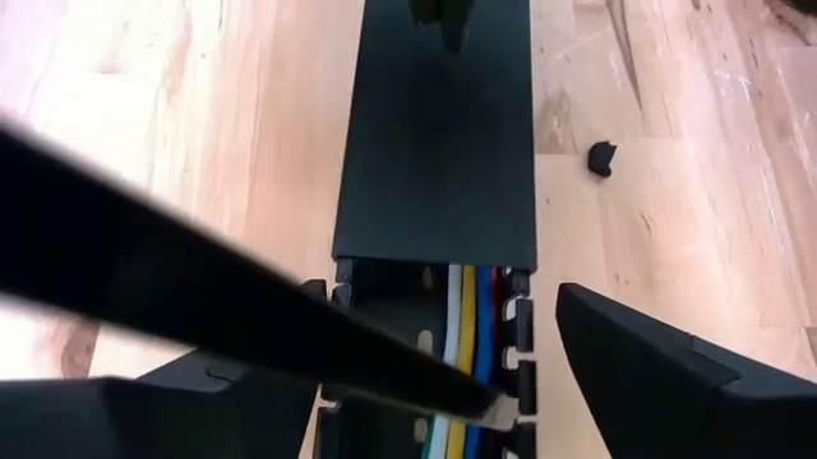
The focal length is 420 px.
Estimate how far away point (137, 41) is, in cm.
17.5
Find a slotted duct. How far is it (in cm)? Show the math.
Pixel: (434, 140)
Edge pixels: (336, 229), (535, 229)
Size in the image = 535 - 336 = 199 px
Real size: about 4.7 cm
Distance from the camera = focal length * real size / size in the image = 420 * 4.7 / 199 = 9.9 cm
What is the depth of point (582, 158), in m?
0.165
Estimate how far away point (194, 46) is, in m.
0.176
